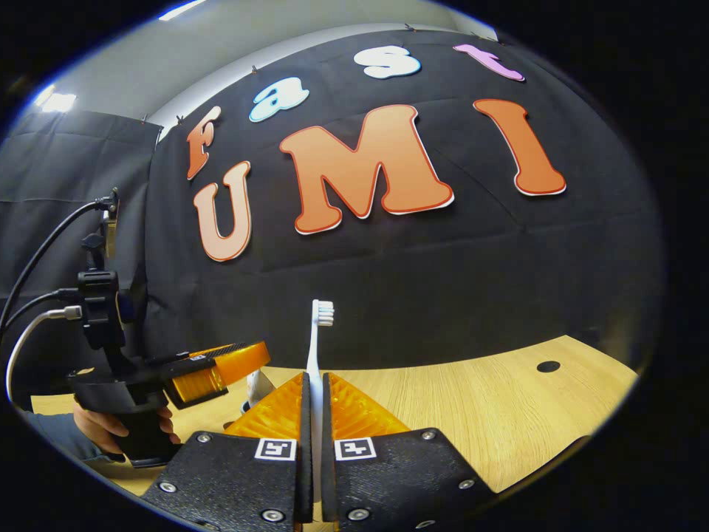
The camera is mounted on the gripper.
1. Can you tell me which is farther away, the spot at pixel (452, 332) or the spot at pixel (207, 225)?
the spot at pixel (207, 225)
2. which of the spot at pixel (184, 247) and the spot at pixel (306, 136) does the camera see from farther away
the spot at pixel (184, 247)
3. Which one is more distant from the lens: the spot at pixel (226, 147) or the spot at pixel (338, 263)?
the spot at pixel (226, 147)
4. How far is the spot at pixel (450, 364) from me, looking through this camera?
~0.45 m
